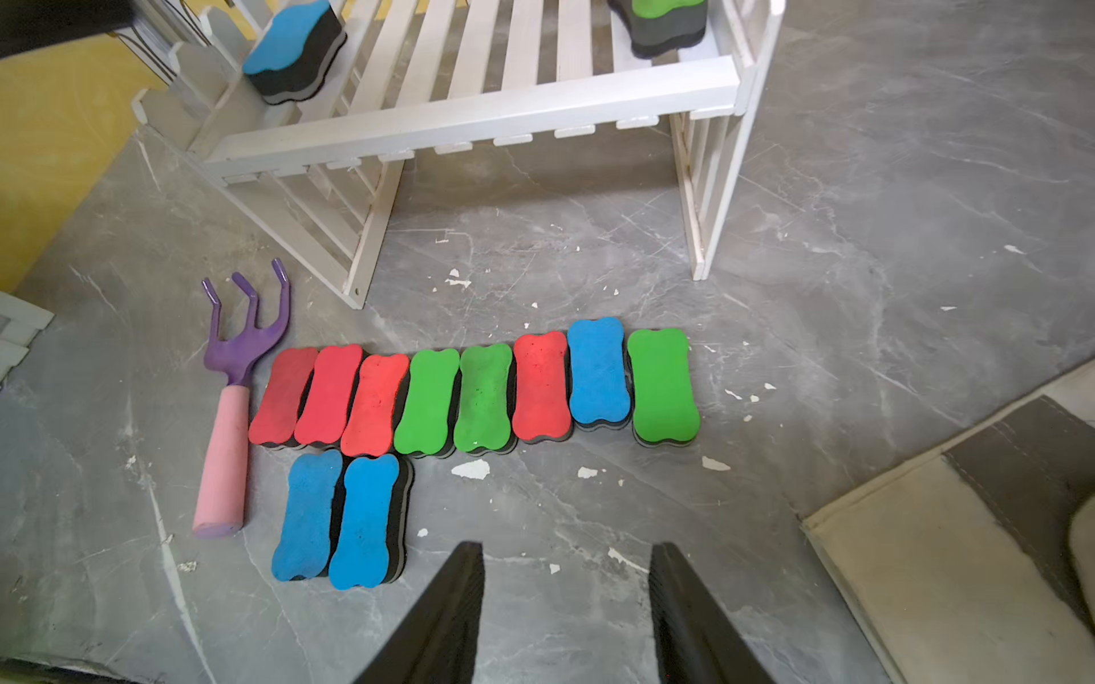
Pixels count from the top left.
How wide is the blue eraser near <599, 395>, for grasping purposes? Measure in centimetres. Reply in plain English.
Edge to edge, the blue eraser near <599, 395> spans 3.5 centimeters.
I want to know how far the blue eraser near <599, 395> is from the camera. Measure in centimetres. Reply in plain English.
Seen from the camera, the blue eraser near <599, 395> lies at a depth of 24.7 centimeters.
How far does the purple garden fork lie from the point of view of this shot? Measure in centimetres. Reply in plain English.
Measured from the camera, the purple garden fork is 31.7 centimeters away.
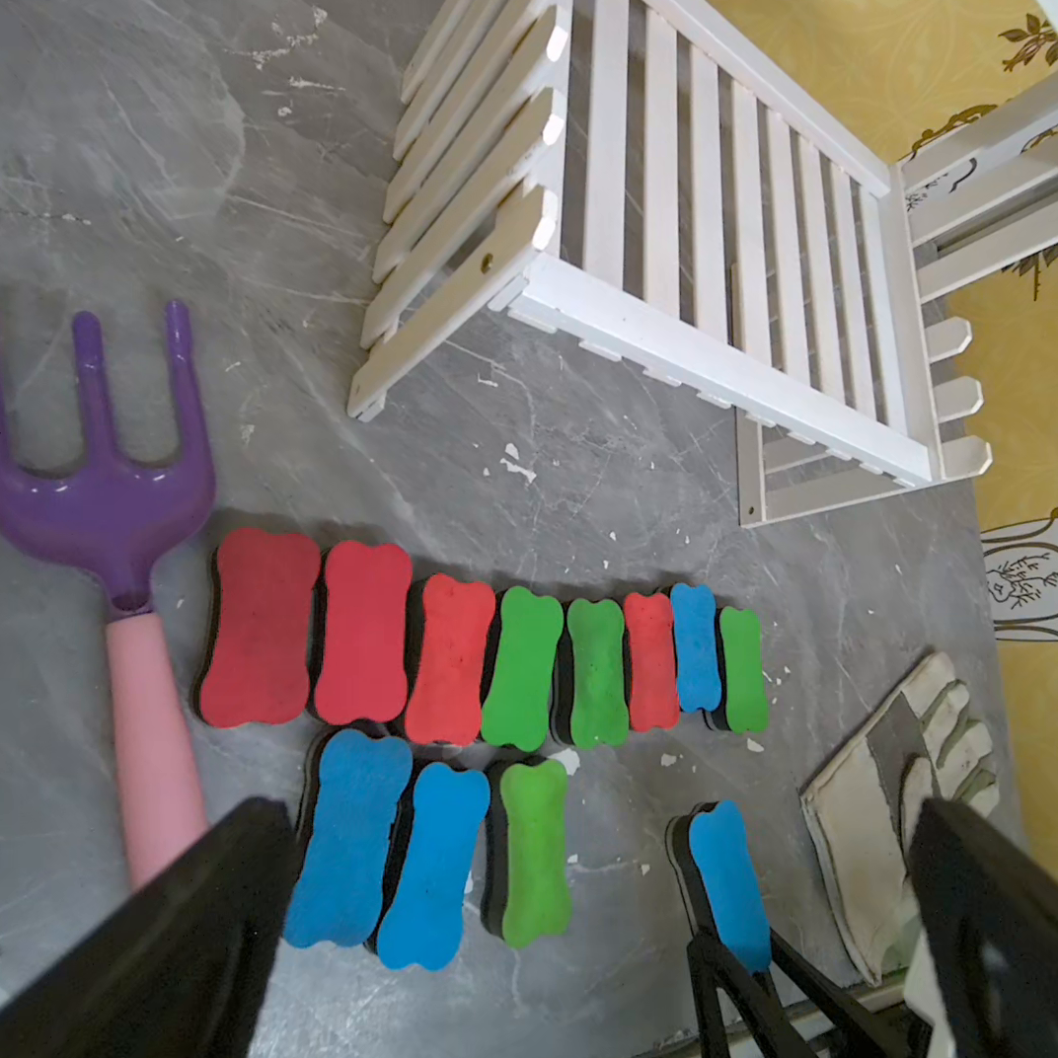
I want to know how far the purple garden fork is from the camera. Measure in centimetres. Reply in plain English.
Seen from the camera, the purple garden fork lies at a depth of 24.7 centimeters.
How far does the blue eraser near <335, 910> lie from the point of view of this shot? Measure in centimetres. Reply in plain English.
Measured from the camera, the blue eraser near <335, 910> is 25.7 centimeters away.
